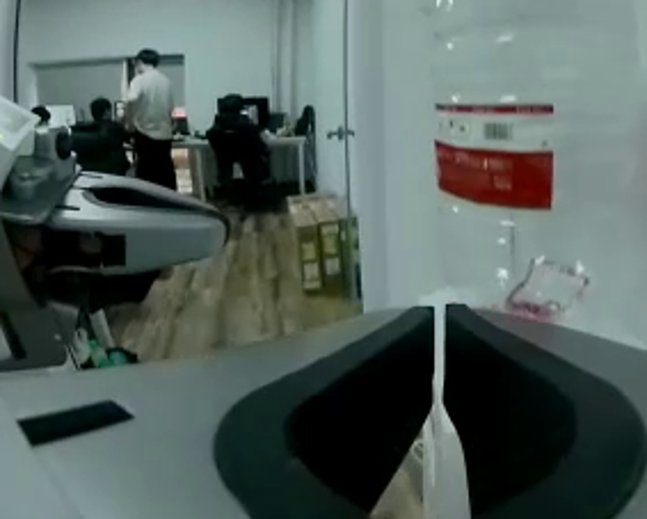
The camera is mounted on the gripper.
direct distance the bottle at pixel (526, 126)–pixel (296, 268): 2.36 m
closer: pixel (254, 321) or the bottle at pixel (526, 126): the bottle at pixel (526, 126)
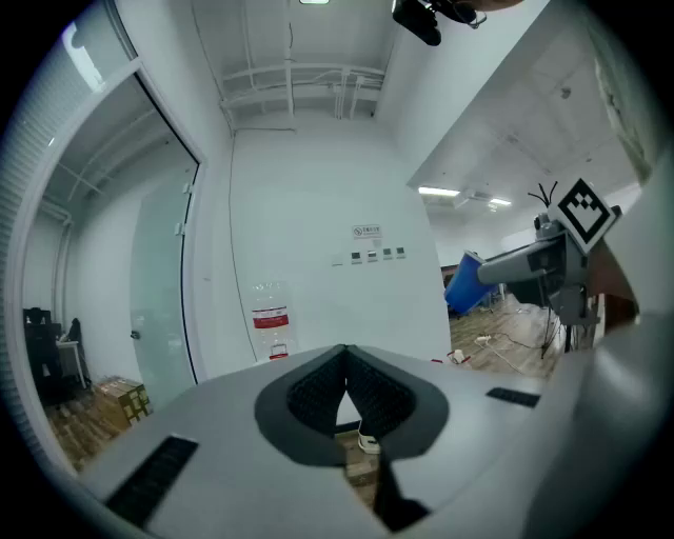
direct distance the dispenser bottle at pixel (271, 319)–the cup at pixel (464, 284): 0.84 m
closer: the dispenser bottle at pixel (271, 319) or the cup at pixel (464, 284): the cup
